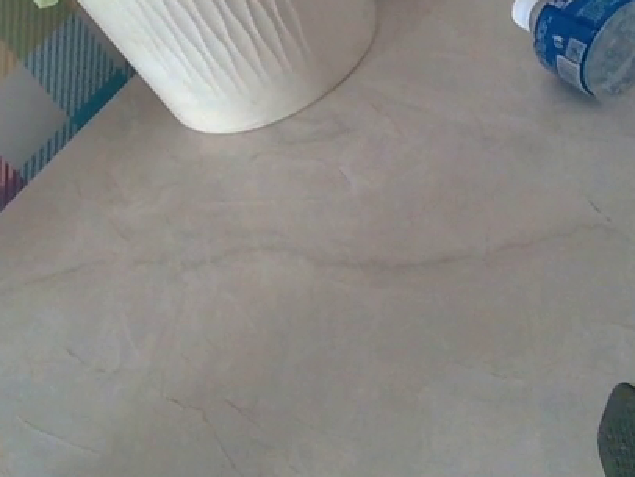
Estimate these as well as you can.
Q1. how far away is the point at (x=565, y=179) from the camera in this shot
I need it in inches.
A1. I'd estimate 14.8 inches.

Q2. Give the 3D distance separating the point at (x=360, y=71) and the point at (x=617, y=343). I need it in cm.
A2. The distance is about 30.6 centimeters.

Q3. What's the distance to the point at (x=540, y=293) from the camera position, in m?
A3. About 0.338 meters from the camera.

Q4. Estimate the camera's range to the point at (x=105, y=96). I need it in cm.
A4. The point at (x=105, y=96) sits about 73.2 centimeters away.

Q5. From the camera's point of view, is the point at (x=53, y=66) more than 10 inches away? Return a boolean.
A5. True

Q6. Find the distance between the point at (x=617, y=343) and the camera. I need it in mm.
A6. 308 millimeters.

